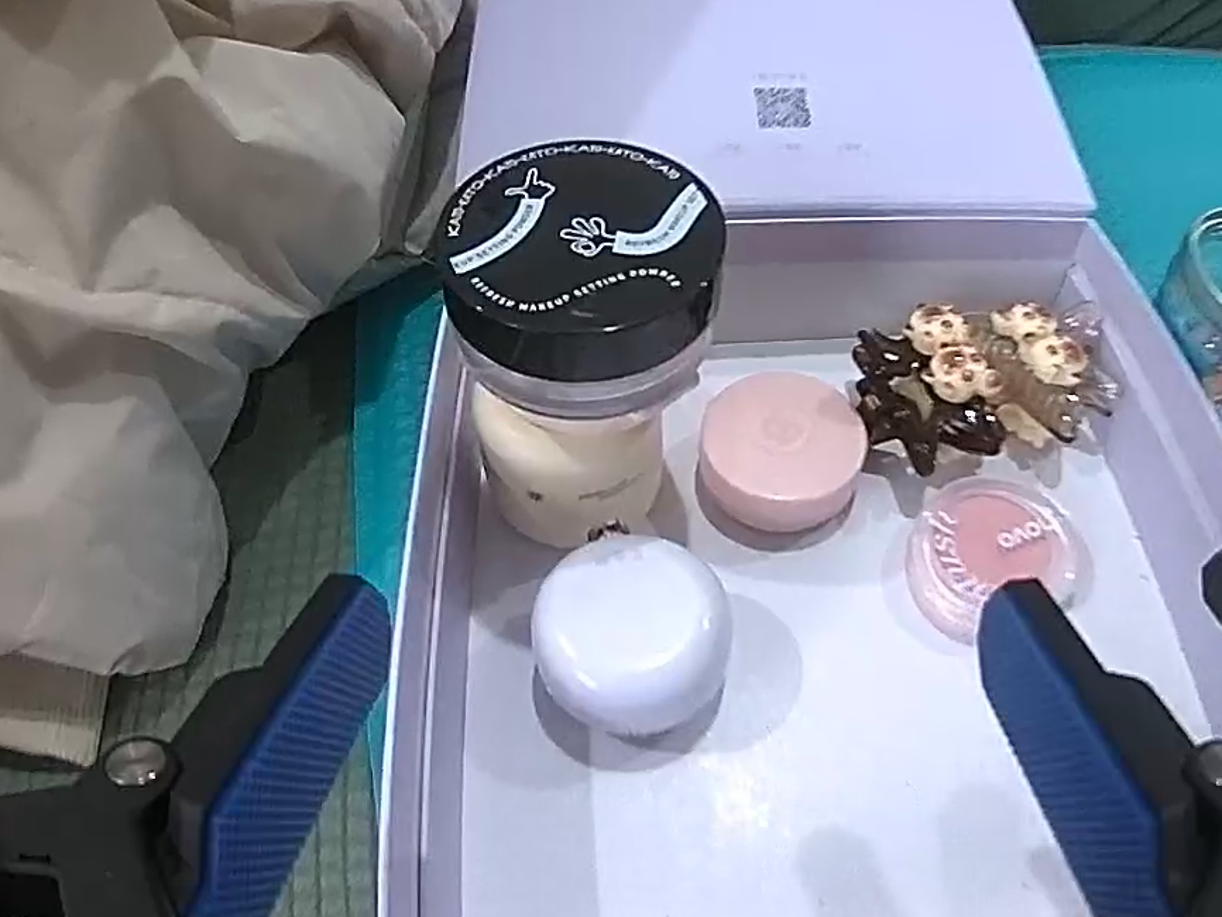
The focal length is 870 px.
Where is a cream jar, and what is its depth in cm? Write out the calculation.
Location: (576, 256)
Opposite edges: (468, 366), (713, 310)
Apparent size = √((713 − 468)² + (366 − 310)²) = 251 px
Actual size ≈ 5.6 cm
Distance from the camera = focal length × actual size / apparent size = 870 × 5.6 / 251 = 19.4 cm
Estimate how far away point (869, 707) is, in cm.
21.8
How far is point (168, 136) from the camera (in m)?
0.20
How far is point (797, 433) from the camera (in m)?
0.26
